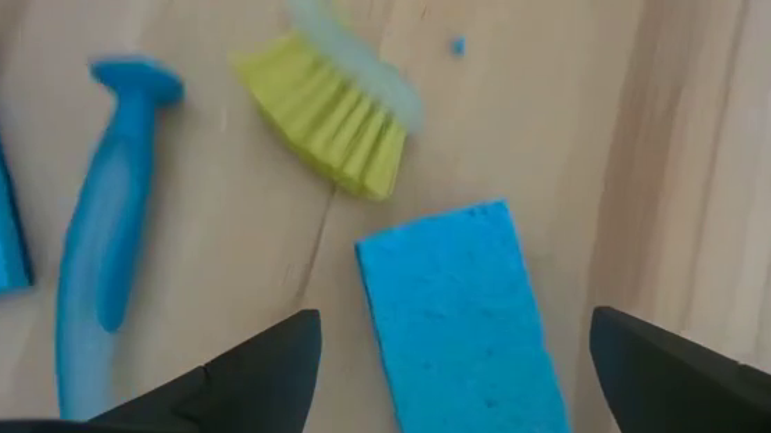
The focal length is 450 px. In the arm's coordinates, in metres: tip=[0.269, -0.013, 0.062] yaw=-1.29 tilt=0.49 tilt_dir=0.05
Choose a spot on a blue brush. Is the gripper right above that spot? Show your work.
Blue brush: at (109, 247)
Going straight down, the gripper lands at: (426, 318)
Offset right in the image ≈ -0.109 m
Offset up in the image ≈ 0.023 m
Image right, in the arm's axes = (cos(yaw), sin(yaw)) = (cos(-1.29), sin(-1.29)) = (0.277, -0.961)
Image up, in the arm's axes = (-sin(yaw), cos(yaw)) = (0.961, 0.277)
Move = offset right × image right + offset up × image up = -0.109 × (0.277, -0.961) + 0.023 × (0.961, 0.277) = (-0.008, 0.111) m
New position = tip + move = (0.269, -0.013) + (-0.008, 0.111) = (0.261, 0.098) m
Length of the move = √((-0.008)² + 0.111²) = 0.111 m
Lined up (within 0.02 m)? 0.111 ≥ 0.02, so no
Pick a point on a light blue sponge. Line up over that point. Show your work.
Light blue sponge: at (464, 344)
Going straight down, the gripper lands at: (426, 318)
Offset right in the image ≈ 0.015 m
Offset up in the image ≈ -0.010 m
Image right, in the arm's axes = (cos(yaw), sin(yaw)) = (cos(-1.29), sin(-1.29)) = (0.277, -0.961)
Image up, in the arm's axes = (-sin(yaw), cos(yaw)) = (0.961, 0.277)
Move = offset right × image right + offset up × image up = 0.015 × (0.277, -0.961) + (-0.010) × (0.961, 0.277) = (-0.005, -0.017) m
New position = tip + move = (0.269, -0.013) + (-0.005, -0.017) = (0.264, -0.030) m
Length of the move = √((-0.005)² + (-0.017)²) = 0.018 m
Lined up to begin with (within 0.02 m)? 0.018 < 0.02, so yes
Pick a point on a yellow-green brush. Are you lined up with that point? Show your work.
Yellow-green brush: at (336, 117)
Going straight down, the gripper lands at: (426, 318)
Offset right in the image ≈ -0.033 m
Offset up in the image ≈ 0.069 m
Image right, in the arm's axes = (cos(yaw), sin(yaw)) = (cos(-1.29), sin(-1.29)) = (0.277, -0.961)
Image up, in the arm's axes = (-sin(yaw), cos(yaw)) = (0.961, 0.277)
Move = offset right × image right + offset up × image up = -0.033 × (0.277, -0.961) + 0.069 × (0.961, 0.277) = (0.057, 0.051) m
New position = tip + move = (0.269, -0.013) + (0.057, 0.051) = (0.326, 0.038) m
Length of the move = √(0.057² + 0.051²) = 0.076 m
Lined up (within 0.02 m)? 0.076 ≥ 0.02, so no
